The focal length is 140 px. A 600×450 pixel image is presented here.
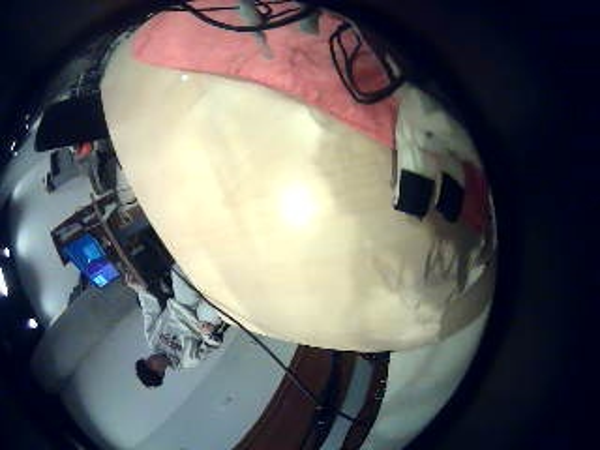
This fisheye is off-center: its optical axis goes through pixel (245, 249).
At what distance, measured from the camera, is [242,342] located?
158.1 centimetres

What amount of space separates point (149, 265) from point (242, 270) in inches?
72.90

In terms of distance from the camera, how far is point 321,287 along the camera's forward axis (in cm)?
11.0

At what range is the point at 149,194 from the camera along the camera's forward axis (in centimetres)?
18.3

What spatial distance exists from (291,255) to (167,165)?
0.508 feet

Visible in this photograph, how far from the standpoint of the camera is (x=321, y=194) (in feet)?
0.235

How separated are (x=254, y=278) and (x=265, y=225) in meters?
0.070

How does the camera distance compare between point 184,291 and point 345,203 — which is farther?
point 184,291

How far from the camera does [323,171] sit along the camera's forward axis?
0.064 m

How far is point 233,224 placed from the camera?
12.3 cm

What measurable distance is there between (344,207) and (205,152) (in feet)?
0.348

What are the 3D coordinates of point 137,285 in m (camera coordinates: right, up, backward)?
(-0.804, -0.274, -0.872)

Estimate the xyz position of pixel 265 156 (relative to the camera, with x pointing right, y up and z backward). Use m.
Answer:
(0.012, 0.057, -0.076)

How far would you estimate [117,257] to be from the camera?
150.4cm

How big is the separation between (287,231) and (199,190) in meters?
0.088

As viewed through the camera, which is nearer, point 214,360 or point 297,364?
point 297,364

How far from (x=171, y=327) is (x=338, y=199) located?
53.28 inches

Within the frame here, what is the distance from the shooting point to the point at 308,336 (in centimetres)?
16.8

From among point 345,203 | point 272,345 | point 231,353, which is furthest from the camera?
point 231,353

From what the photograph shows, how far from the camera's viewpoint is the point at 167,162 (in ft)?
0.401

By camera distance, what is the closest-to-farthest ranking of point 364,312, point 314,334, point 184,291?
point 364,312 < point 314,334 < point 184,291

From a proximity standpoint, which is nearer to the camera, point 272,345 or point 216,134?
point 216,134

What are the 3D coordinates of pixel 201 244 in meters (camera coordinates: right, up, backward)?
(-0.055, 0.006, -0.174)
